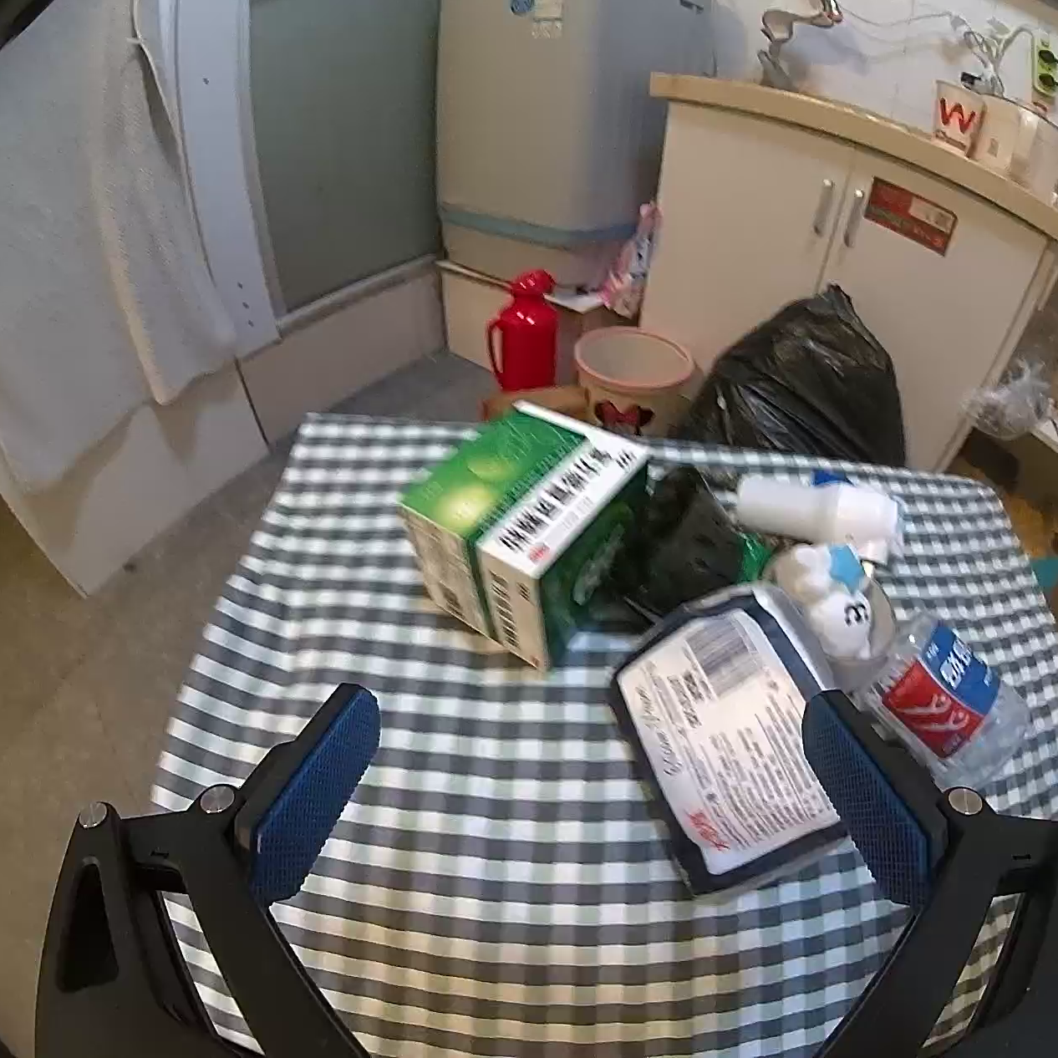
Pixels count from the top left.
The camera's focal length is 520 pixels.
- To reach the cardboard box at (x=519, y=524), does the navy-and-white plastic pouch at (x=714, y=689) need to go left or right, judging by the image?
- Left
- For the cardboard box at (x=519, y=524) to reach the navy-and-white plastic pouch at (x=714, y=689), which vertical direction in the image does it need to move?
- Down
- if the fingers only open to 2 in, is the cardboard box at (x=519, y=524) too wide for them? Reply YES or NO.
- YES
